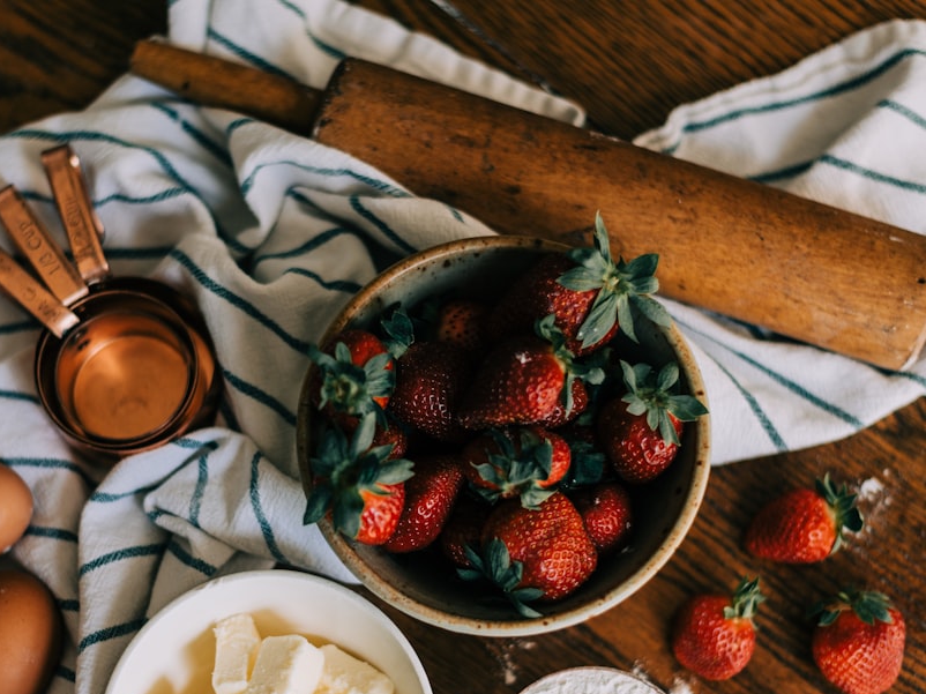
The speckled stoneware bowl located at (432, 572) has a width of 13.8 cm.
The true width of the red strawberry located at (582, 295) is 4.5 cm.
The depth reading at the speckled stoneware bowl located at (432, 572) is 51.7 cm.
